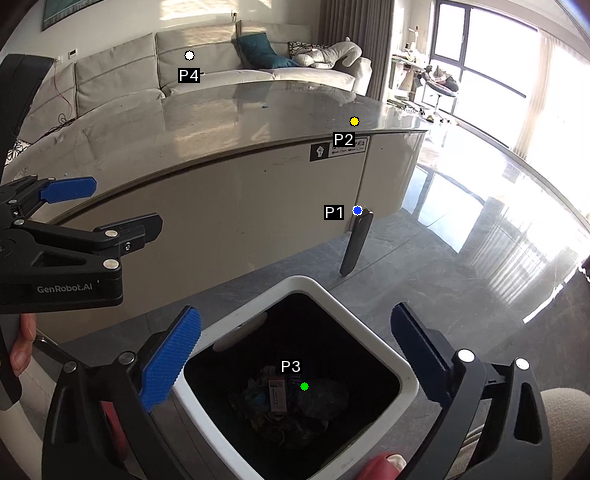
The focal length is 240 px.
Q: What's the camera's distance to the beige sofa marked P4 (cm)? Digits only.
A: 133.2
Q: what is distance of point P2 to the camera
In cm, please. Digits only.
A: 38.2
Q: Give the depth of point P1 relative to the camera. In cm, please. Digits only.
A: 49.0
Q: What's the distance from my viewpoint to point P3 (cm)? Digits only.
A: 35.0
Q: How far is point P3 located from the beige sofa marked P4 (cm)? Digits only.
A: 218.9
